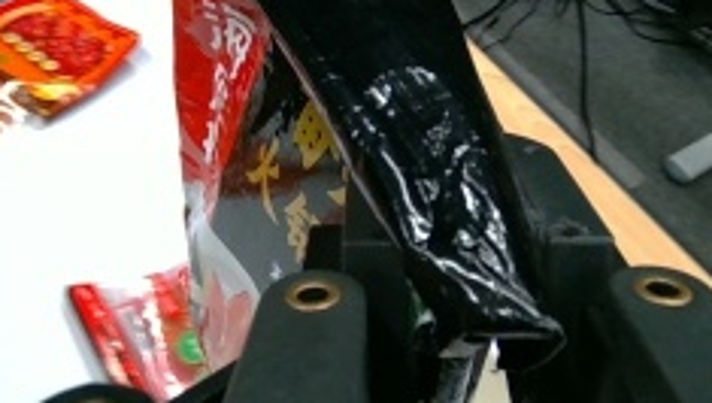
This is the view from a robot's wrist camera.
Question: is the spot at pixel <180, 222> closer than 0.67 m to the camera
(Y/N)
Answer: Y.

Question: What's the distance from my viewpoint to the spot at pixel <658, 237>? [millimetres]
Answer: 480 mm.

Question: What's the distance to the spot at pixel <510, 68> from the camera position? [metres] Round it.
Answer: 1.56 m.

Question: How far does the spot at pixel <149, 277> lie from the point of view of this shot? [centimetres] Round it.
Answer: 35 cm.

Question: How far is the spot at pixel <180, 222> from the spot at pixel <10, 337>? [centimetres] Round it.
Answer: 10 cm.

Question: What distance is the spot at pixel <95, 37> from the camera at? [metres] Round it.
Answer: 0.45 m.

